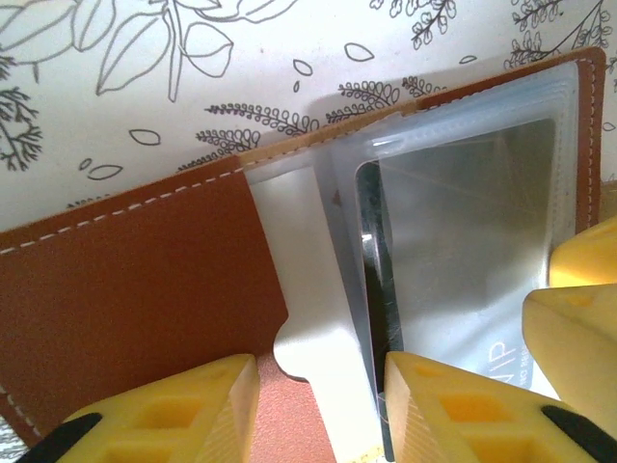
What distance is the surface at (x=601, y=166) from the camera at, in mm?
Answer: About 118 millimetres.
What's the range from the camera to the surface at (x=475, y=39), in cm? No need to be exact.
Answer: 9 centimetres from the camera.
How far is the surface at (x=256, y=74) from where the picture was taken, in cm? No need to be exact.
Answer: Approximately 8 centimetres.
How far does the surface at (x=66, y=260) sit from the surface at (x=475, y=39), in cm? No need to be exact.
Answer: Around 10 centimetres, point to point.
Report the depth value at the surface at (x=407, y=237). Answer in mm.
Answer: Somewhere near 86 millimetres.
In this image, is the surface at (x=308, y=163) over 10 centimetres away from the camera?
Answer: No
